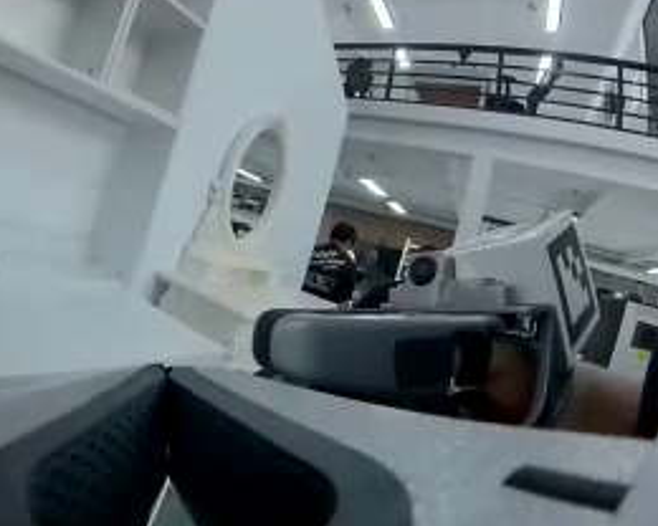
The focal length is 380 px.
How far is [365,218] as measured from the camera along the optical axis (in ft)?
21.544

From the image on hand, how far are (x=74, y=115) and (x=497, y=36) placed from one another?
212.45 inches

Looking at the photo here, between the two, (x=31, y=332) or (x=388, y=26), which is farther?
(x=388, y=26)

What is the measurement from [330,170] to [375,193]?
353.7 cm

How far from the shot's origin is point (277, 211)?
210.6cm

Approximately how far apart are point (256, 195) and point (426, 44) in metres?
3.767

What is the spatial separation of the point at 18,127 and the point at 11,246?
1.134 ft

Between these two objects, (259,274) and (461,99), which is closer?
(259,274)

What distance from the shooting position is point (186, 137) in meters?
1.354

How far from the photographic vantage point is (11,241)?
2.606 feet

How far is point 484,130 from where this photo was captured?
13.714 ft

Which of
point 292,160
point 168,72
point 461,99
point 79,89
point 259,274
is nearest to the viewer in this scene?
point 79,89

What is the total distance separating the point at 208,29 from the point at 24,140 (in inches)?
25.41

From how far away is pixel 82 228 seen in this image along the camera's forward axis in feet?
3.327

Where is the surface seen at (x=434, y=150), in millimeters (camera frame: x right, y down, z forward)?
(1206, -1196, 4396)

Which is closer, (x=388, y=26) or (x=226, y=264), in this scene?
(x=226, y=264)

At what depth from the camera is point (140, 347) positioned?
67.7cm

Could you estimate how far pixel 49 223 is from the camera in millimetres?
896

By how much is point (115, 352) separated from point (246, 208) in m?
1.449

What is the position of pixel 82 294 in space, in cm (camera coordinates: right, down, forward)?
(-58.0, 10.0, 80.2)

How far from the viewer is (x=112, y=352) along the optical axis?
0.599 metres

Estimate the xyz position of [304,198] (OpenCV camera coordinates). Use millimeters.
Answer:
(-145, -415, 2530)

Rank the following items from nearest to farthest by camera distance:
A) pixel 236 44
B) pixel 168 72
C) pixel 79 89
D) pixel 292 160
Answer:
1. pixel 79 89
2. pixel 168 72
3. pixel 236 44
4. pixel 292 160
